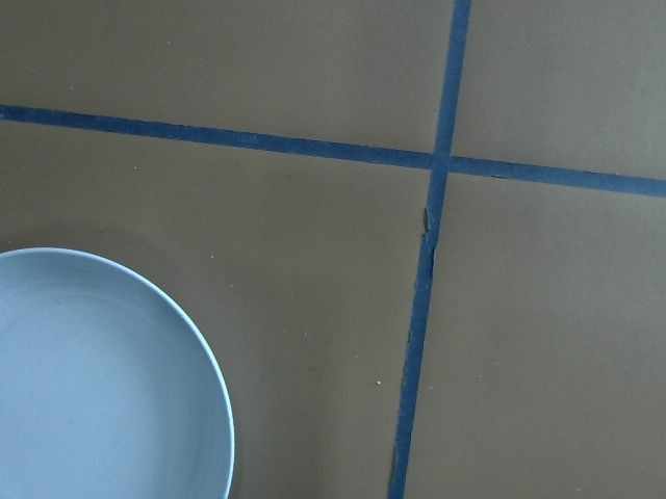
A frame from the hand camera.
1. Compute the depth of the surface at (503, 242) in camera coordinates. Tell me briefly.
The z-distance from the camera to the surface at (503, 242) is 296 mm.
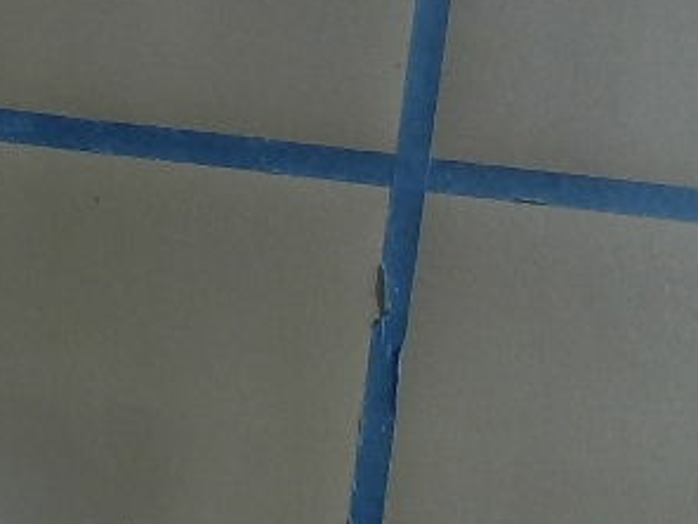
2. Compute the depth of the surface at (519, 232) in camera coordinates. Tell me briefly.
The z-distance from the camera to the surface at (519, 232) is 336 mm.
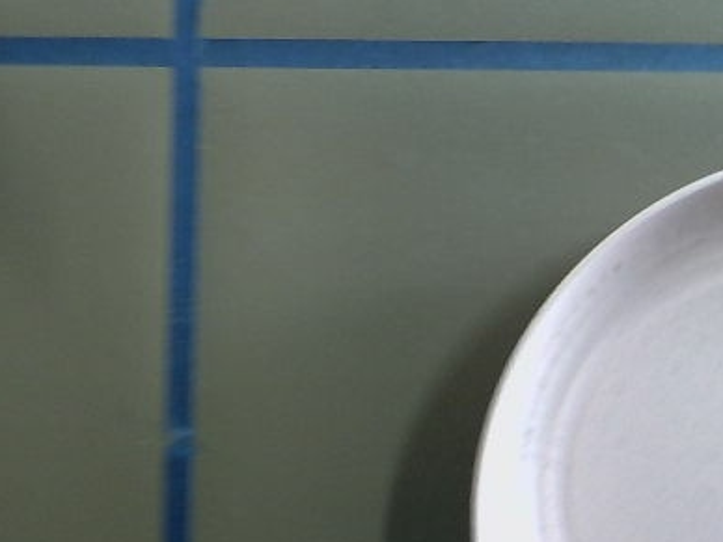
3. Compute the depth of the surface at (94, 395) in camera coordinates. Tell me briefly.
The z-distance from the camera to the surface at (94, 395) is 300 mm.
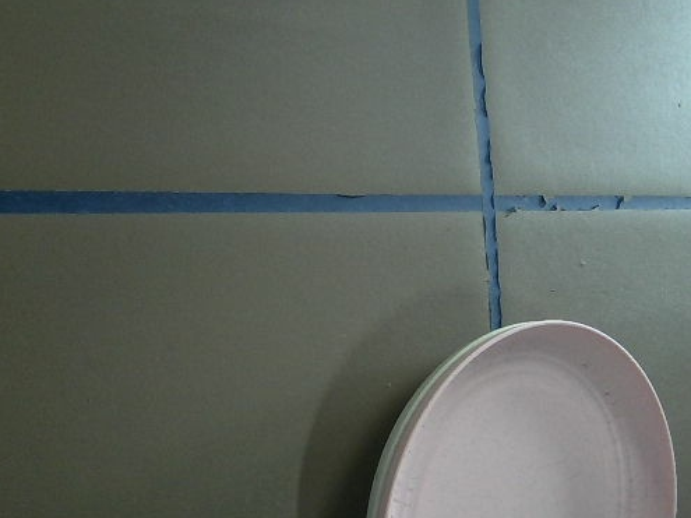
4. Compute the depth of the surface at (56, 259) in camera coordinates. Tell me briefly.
The z-distance from the camera to the surface at (56, 259) is 280 mm.
